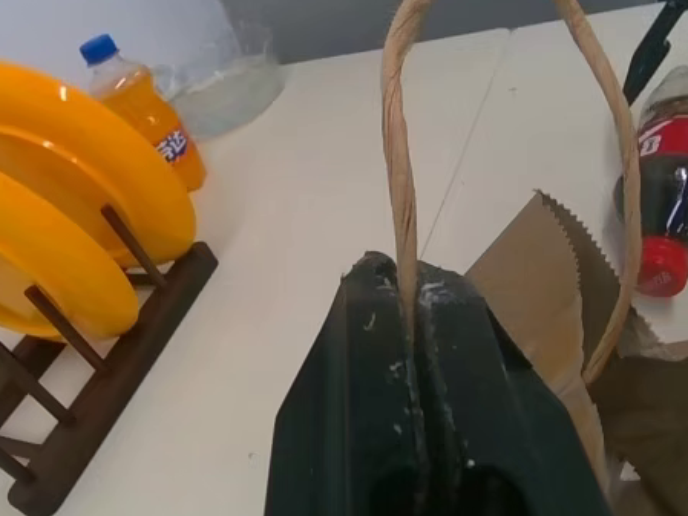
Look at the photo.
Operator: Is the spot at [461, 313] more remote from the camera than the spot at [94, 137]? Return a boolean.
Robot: false
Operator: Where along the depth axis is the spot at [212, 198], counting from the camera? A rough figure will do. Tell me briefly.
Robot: From where the picture was taken, the spot at [212, 198] is about 54 centimetres away.
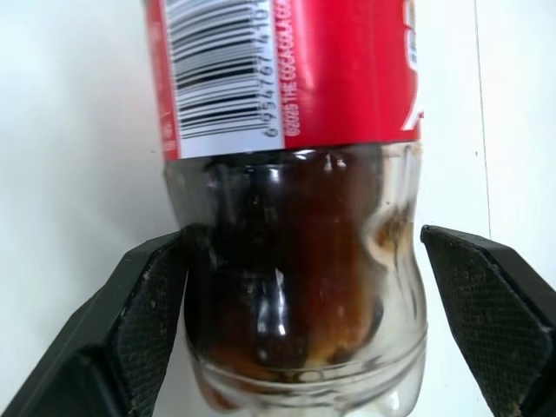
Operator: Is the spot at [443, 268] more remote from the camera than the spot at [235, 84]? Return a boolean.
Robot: true
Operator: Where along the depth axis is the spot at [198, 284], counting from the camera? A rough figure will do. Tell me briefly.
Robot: From where the picture was taken, the spot at [198, 284] is about 8 centimetres away.
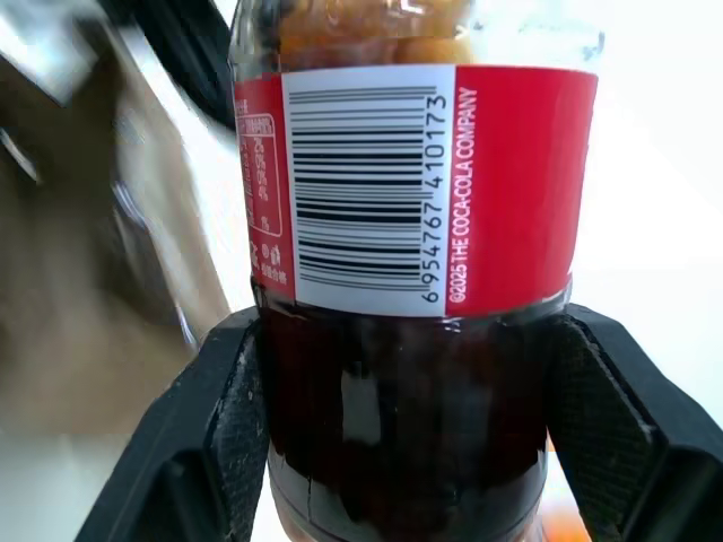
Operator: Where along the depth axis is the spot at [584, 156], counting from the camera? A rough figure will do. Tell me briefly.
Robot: From where the picture was taken, the spot at [584, 156] is about 7 centimetres away.
